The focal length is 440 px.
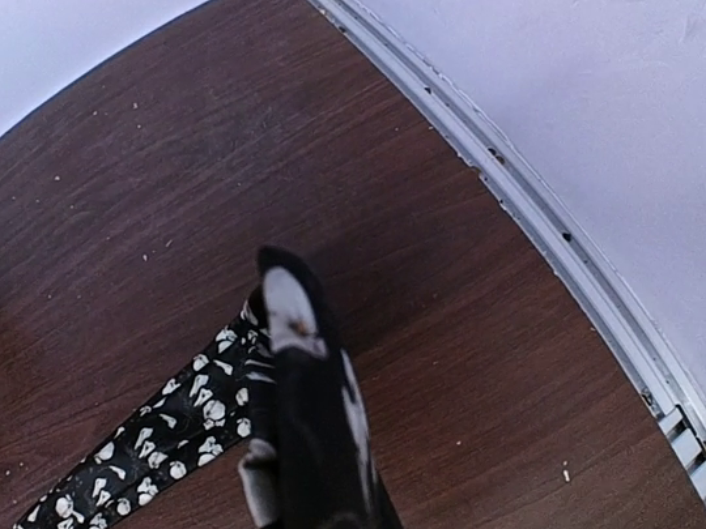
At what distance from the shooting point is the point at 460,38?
1.111 ft

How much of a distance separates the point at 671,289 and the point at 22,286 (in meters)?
0.533

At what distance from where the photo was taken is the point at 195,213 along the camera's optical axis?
1.095 ft

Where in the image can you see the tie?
[166, 439]

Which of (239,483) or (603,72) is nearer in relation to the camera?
(603,72)

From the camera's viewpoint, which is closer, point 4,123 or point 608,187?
point 608,187

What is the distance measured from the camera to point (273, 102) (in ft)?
1.209

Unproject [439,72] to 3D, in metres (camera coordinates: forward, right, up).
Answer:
(0.410, 0.088, 0.191)

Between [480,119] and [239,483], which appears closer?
[239,483]

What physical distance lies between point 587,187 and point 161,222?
1.091 feet

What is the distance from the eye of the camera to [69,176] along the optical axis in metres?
0.378

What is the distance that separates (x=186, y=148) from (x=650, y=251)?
0.379m

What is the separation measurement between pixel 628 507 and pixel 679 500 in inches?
1.52

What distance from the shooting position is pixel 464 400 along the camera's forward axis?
0.828ft

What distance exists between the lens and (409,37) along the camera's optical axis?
41.9cm

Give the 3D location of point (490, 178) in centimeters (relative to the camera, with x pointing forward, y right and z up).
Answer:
(32.9, 10.7, 6.6)

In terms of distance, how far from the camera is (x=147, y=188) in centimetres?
35.2

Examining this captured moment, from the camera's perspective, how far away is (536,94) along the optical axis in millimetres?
294
